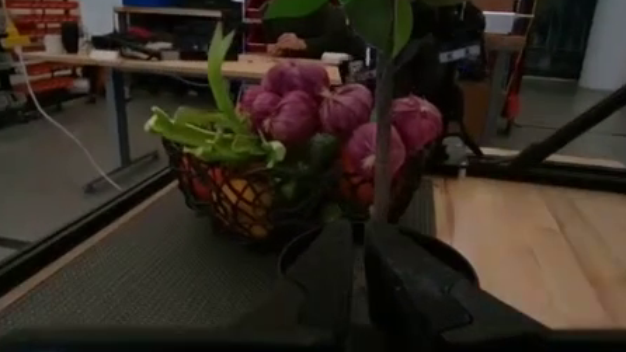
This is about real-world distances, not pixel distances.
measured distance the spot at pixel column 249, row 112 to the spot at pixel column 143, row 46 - 2556 millimeters.
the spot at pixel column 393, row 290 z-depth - 82 millimeters.
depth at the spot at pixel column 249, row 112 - 442 millimeters.
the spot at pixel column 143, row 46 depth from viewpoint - 2708 millimeters.
